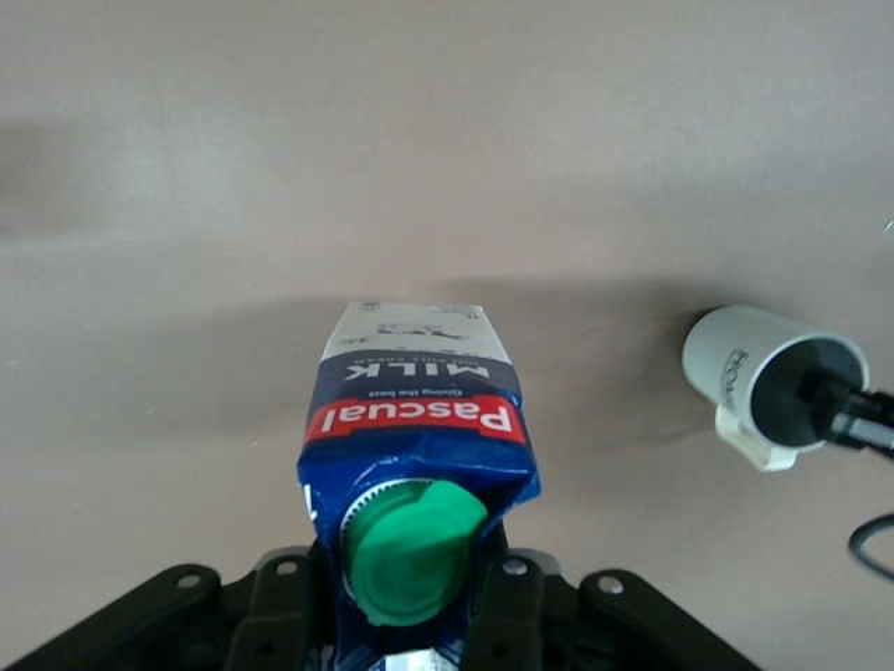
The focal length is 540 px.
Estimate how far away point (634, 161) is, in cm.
39.6
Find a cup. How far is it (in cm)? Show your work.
Location: (749, 357)
Endpoints: (699, 322), (809, 408)
Size in pixels = √((809 - 699)² + (408 - 322)²) = 140 px
Physical size ≈ 9.9 cm
Distance = focal length · physical size / size in pixels = 540 · 9.9 / 140 = 38.2 cm
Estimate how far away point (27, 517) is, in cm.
45.4
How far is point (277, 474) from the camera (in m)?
0.45
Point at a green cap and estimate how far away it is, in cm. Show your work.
Location: (411, 537)
Endpoints: (414, 482), (414, 624)
Size in pixels = 624 - 482 = 142 px
Physical size ≈ 3.2 cm
Distance = focal length · physical size / size in pixels = 540 · 3.2 / 142 = 12.2 cm
